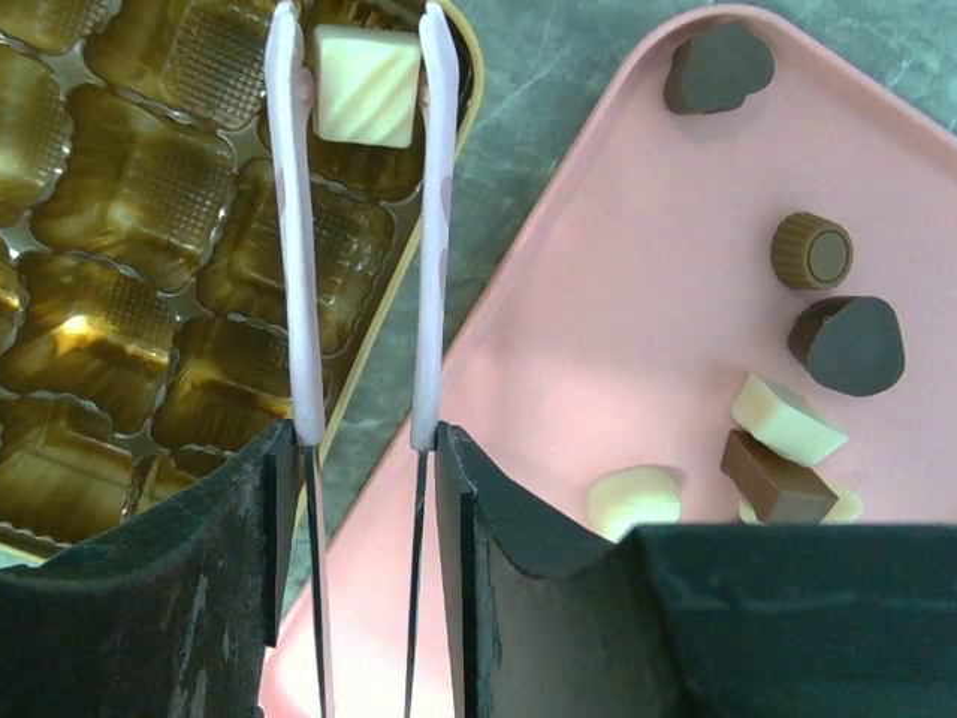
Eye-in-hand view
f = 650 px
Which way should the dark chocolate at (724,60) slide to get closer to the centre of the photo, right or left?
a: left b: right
a
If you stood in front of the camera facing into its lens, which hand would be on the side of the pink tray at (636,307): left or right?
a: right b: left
b
